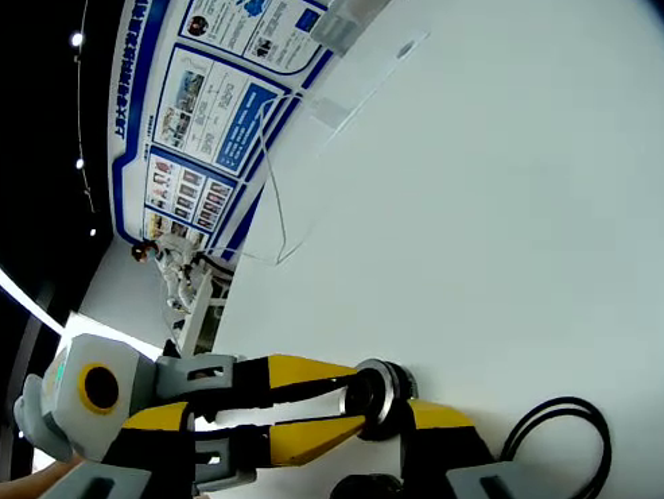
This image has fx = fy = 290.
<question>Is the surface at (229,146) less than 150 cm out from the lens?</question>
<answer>no</answer>
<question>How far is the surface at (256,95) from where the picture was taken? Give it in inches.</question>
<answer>Somewhere near 81.2 in.</answer>
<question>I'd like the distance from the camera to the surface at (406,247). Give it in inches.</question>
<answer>The surface at (406,247) sits about 7.6 in away.</answer>
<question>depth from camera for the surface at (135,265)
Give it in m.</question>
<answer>Close to 3.722 m.</answer>
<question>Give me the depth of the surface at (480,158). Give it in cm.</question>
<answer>Maybe 15.8 cm.</answer>
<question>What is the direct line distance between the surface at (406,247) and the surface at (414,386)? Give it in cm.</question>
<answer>My estimate is 9.4 cm.</answer>
